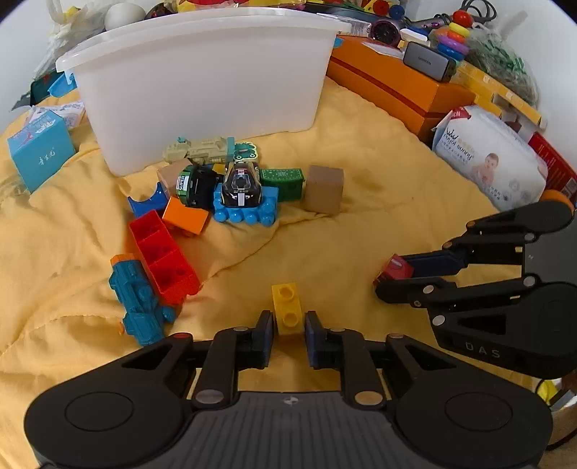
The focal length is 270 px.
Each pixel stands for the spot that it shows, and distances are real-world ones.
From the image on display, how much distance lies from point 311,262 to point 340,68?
0.400 meters

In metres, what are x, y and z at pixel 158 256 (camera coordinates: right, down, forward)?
(-0.085, 0.000, 0.163)

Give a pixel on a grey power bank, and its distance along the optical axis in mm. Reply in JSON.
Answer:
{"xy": [427, 65], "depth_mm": 257}

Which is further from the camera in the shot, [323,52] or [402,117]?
[402,117]

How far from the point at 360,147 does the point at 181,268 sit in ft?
0.744

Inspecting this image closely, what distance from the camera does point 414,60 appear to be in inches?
10.49

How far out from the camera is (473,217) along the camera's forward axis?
0.237 meters

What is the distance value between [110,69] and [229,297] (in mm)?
199

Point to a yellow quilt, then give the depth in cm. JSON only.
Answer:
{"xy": [379, 202], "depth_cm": 23.2}

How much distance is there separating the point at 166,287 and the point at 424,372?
141mm

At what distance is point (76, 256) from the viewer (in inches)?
6.62

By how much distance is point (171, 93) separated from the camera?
18.3cm

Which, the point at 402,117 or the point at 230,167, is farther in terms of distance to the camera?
the point at 402,117

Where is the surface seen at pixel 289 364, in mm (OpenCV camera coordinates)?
(1, 63, 149)

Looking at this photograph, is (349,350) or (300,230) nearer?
(349,350)

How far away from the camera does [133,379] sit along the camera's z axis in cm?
6.1

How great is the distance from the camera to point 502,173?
244mm

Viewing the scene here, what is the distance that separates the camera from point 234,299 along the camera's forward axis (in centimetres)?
16.9

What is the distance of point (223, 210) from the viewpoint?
19.6 centimetres
